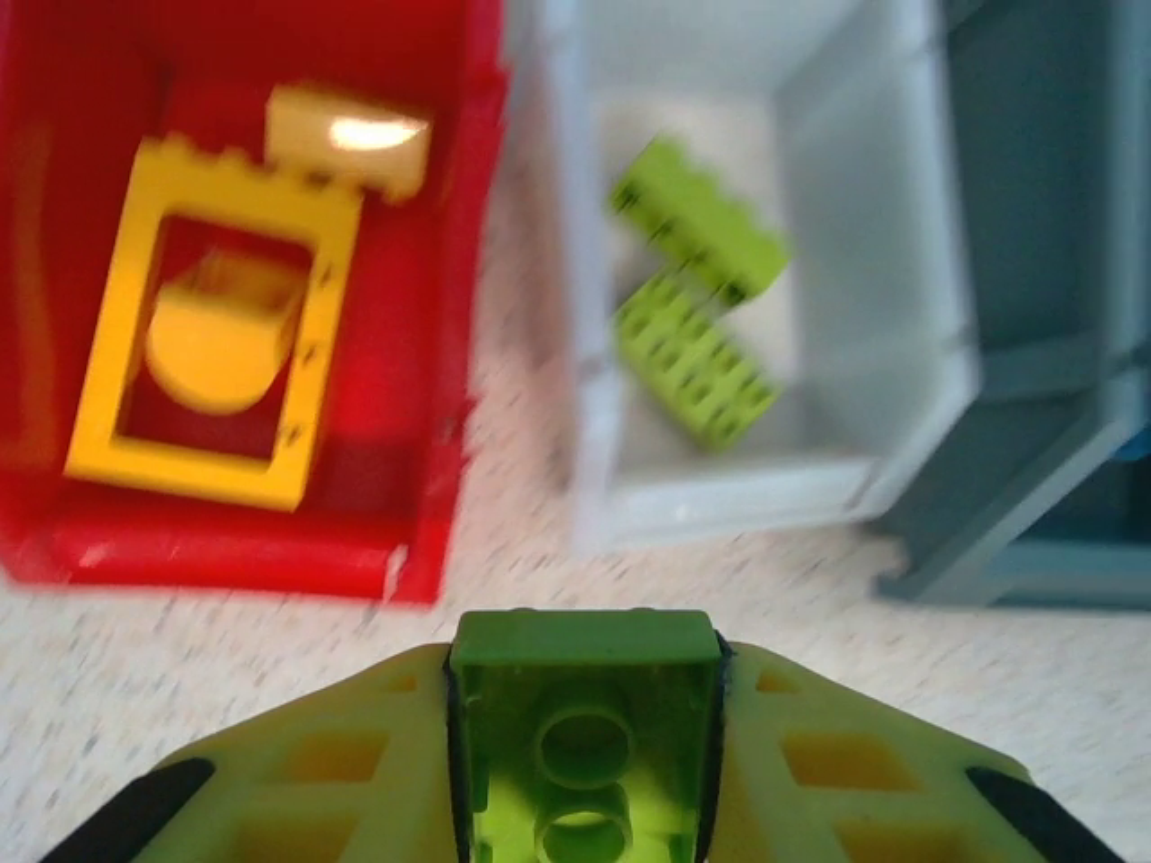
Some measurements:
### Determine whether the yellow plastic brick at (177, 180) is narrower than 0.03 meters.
nope

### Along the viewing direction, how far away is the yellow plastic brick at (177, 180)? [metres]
The depth is 0.202 meters.

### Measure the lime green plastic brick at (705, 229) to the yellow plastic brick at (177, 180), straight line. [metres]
About 0.165 meters, straight-line.

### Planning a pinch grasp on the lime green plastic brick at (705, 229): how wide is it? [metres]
0.032 meters, roughly.

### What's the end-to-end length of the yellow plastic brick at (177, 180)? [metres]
Somewhere around 0.099 meters.

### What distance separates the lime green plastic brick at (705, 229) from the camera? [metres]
Maybe 0.238 meters.

